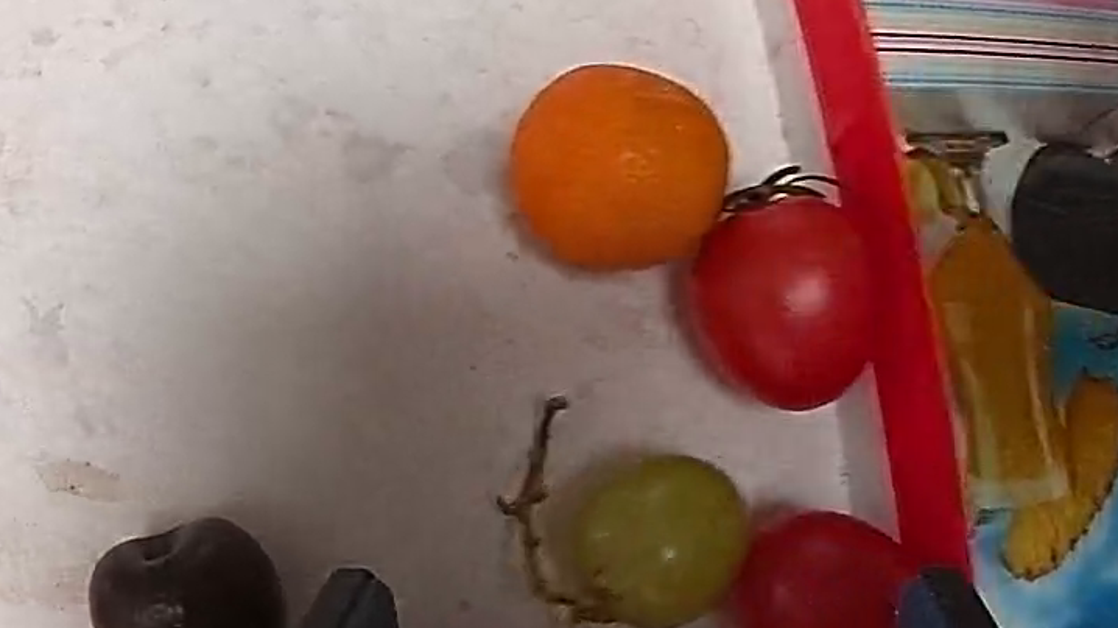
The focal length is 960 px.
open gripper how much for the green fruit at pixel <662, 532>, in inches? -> 1.1 in
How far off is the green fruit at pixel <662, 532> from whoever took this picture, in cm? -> 13.7 cm
